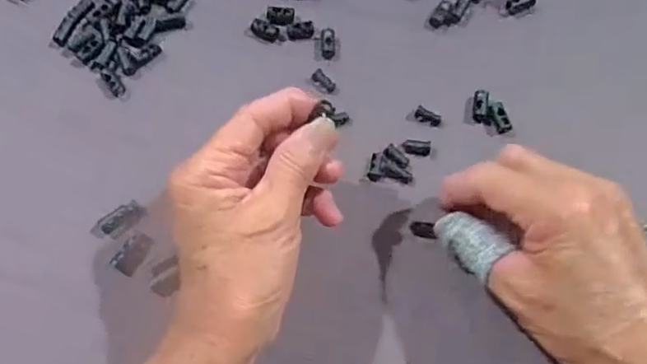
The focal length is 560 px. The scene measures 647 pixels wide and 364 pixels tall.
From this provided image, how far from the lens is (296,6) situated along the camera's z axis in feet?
1.243

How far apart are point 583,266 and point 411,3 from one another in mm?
222

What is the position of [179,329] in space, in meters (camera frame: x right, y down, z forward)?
(-0.061, 0.063, 0.237)

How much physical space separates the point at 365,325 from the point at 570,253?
0.117 meters

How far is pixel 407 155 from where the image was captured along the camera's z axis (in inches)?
13.18

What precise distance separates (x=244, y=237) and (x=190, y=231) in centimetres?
2.5

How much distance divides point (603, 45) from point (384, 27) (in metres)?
0.254

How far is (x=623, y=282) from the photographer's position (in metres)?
0.227

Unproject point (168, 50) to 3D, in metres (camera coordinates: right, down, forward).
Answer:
(-0.103, -0.087, 0.368)

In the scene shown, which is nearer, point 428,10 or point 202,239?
point 202,239

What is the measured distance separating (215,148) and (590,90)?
0.402 metres

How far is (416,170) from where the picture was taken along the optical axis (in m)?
0.331

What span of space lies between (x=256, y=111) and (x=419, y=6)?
17.2 cm

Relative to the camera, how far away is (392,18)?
376mm

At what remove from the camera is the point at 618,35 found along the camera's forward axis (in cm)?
50.0

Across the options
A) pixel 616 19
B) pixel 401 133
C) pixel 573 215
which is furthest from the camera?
pixel 616 19

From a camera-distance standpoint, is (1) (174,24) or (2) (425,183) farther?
(1) (174,24)

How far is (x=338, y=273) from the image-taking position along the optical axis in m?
0.314

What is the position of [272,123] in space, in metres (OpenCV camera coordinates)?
(-0.025, -0.029, 0.270)

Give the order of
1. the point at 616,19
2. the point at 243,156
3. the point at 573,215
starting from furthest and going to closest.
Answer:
the point at 616,19
the point at 243,156
the point at 573,215

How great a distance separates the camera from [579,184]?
24.5 cm

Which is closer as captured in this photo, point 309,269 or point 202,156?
point 202,156

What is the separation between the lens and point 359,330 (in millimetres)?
302
